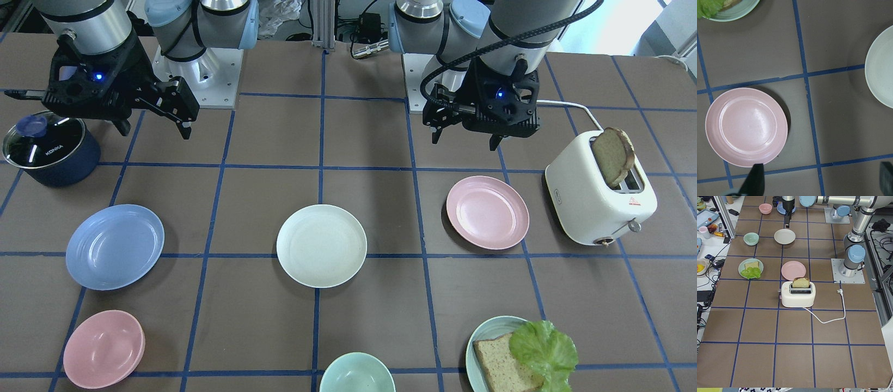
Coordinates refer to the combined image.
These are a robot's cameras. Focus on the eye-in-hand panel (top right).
I'm checking: pixel (x=704, y=75) further than 1000 mm from the camera? True or false?
False

depth check: the pink plate at (x=747, y=126) beyond pixel (x=744, y=184)? True or false?
True

What is the depth value of pixel (x=728, y=77)? Tell me briefly.
Estimated at 482 mm.

Give the depth of pixel (x=875, y=154) relative to the camera. Tell me briefly.
Approximately 484 mm.

Pixel (x=804, y=127) is how far from the camera? Tell me briefly.
Pixel (x=804, y=127) sits about 487 mm away.

